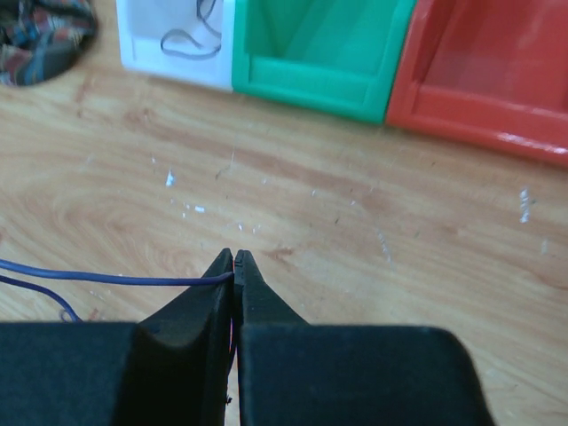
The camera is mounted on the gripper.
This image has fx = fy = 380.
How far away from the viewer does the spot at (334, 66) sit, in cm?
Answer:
32.5 cm.
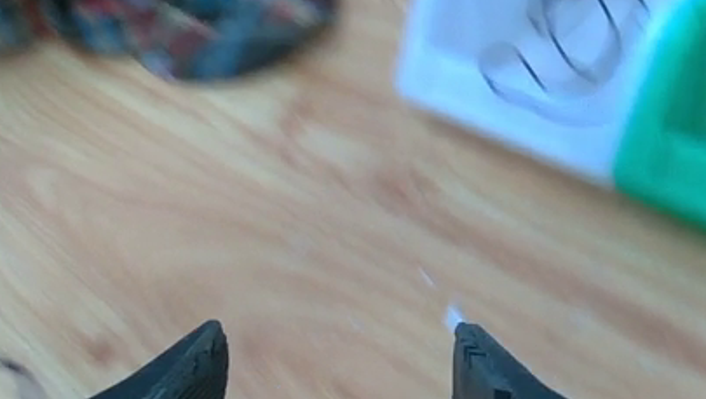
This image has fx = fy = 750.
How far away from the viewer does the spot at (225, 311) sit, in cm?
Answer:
36.3 cm.
